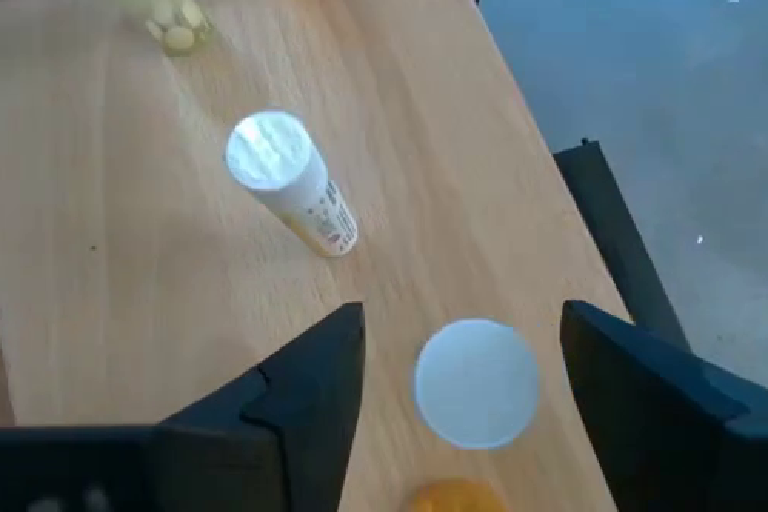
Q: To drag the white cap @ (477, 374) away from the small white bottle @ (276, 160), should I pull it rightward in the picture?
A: Yes.
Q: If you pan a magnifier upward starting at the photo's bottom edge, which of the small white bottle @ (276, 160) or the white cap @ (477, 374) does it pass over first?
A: The white cap.
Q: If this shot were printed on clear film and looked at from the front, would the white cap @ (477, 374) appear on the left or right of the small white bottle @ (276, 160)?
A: Right.
